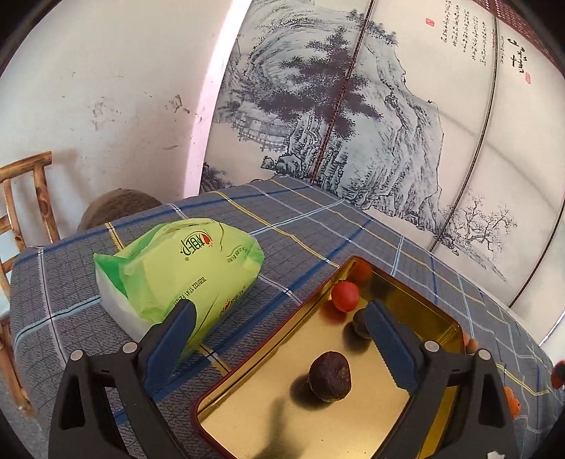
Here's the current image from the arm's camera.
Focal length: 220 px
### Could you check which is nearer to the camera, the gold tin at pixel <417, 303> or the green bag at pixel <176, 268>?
green bag

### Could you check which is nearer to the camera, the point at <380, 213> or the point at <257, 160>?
point at <380, 213>

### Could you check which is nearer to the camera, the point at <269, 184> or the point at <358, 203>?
point at <269, 184>

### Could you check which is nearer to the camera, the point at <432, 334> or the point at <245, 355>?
point at <245, 355>

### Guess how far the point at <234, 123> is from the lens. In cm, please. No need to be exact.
76

